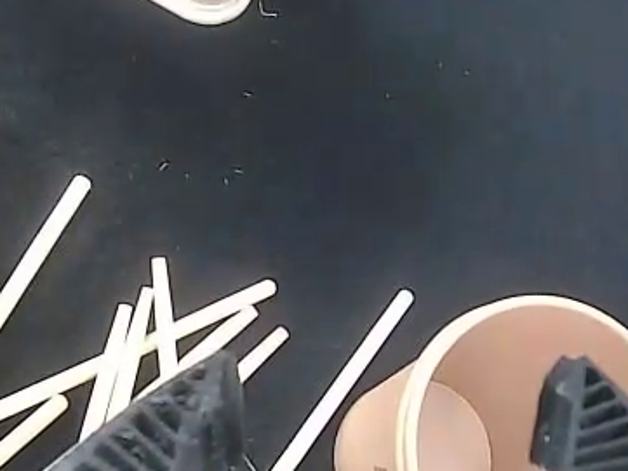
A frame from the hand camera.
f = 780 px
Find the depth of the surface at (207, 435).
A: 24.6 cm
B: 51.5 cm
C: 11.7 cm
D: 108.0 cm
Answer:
C: 11.7 cm
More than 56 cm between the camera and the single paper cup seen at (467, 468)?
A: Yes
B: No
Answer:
B: No
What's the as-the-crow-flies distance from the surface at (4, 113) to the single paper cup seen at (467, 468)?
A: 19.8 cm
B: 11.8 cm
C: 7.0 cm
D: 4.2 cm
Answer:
A: 19.8 cm
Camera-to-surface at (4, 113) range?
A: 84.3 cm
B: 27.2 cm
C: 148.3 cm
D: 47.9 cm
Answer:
B: 27.2 cm
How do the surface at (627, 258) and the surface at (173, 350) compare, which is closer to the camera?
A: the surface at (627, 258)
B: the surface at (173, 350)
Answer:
B: the surface at (173, 350)
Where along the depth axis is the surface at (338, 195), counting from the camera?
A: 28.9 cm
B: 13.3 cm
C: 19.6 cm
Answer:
A: 28.9 cm
